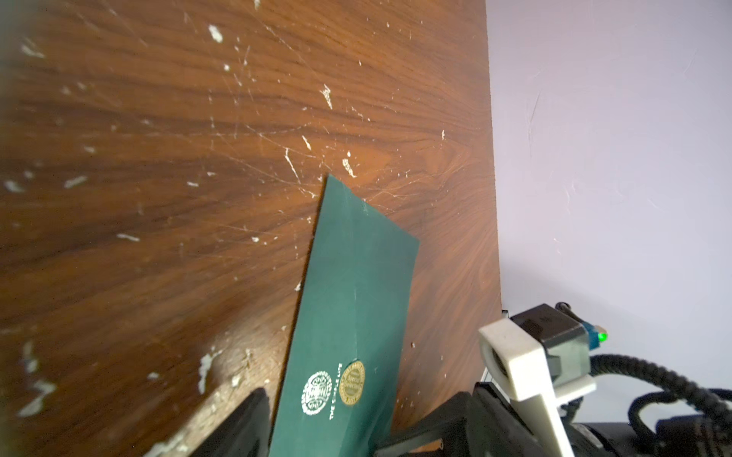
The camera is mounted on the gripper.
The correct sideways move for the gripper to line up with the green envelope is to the left.
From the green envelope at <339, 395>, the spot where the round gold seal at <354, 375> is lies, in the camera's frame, 1 centimeter to the right, 1 centimeter up and 1 centimeter forward.
